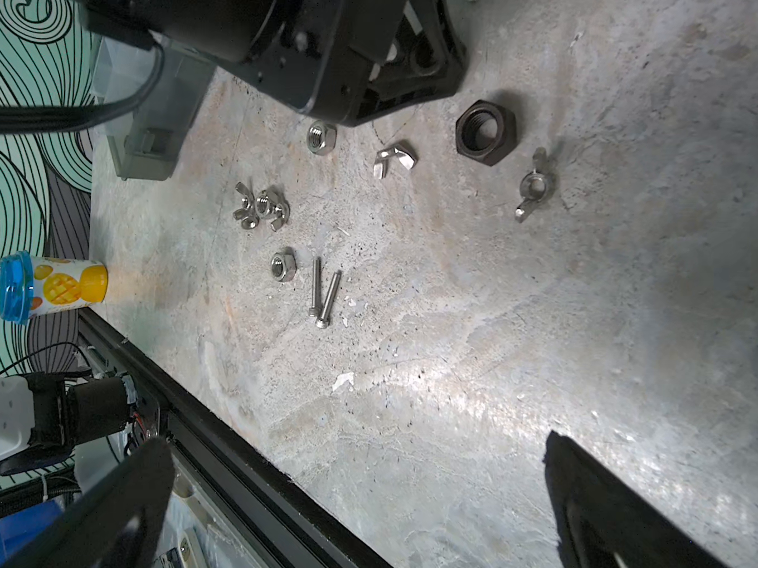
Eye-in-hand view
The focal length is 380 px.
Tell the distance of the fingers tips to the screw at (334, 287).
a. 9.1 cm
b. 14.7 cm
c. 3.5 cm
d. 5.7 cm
b
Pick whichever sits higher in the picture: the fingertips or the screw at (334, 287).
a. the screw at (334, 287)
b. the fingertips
a
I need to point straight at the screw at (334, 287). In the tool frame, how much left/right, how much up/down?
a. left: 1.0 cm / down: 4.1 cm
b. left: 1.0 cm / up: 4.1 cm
a
